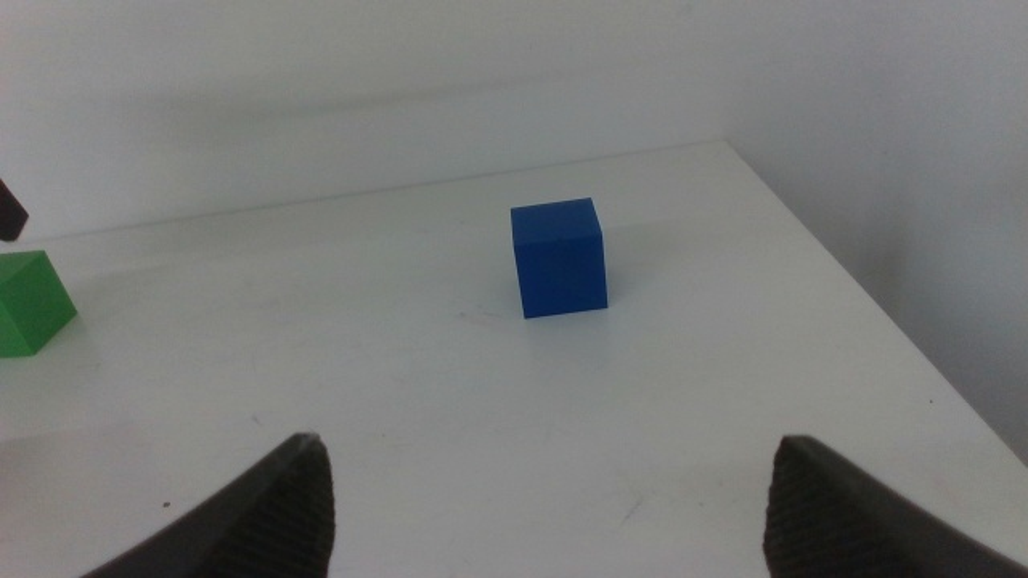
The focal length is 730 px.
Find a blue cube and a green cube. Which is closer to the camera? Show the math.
Blue cube: pixel (558, 235), depth ≈ 41.2 cm
Green cube: pixel (37, 310), depth ≈ 47.4 cm
Compare the depths: 41.2 < 47.4
Closer: blue cube
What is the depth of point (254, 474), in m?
0.098
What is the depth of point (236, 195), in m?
0.637
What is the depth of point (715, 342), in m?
0.394
